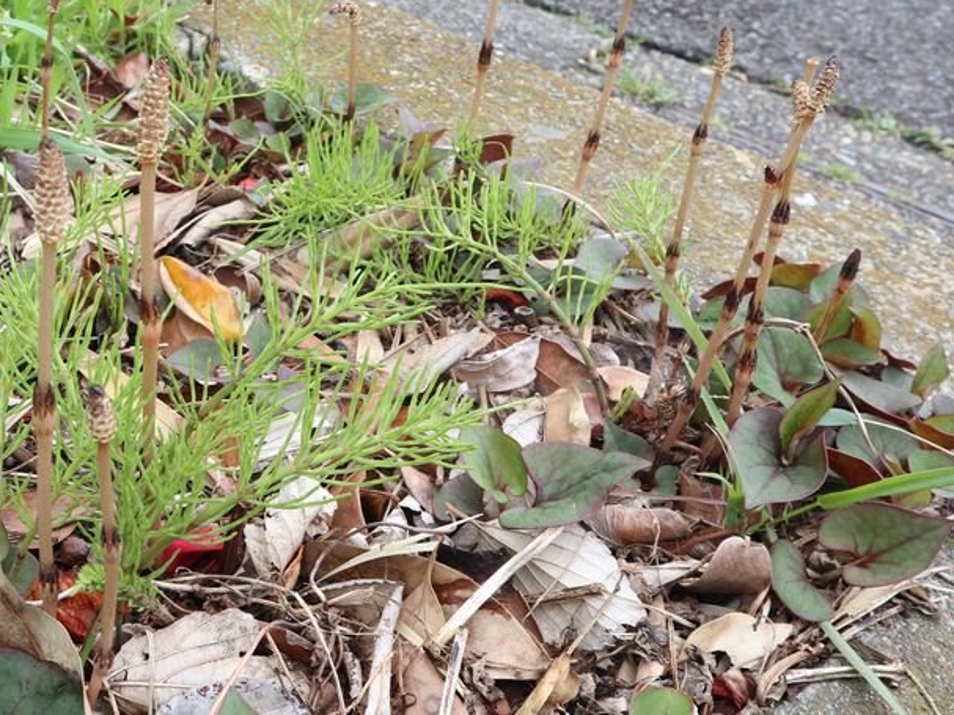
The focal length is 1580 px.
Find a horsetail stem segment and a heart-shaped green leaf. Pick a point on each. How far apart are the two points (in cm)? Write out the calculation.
Horsetail stem segment: at (46, 352), depth: about 53.8 cm
Heart-shaped green leaf: at (569, 483), depth: about 69.6 cm
Gap in the image plane: about 21.9 cm
Depth gap = 69.6 - 53.8 = 15.8 cm
Total distance = sqrt(gap in the image plane^2 + depth gap^2) = sqrt(21.9^2 + 15.8^2) = 27.0 cm
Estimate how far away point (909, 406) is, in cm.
77.4
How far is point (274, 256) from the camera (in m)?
0.838
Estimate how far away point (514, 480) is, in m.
0.699
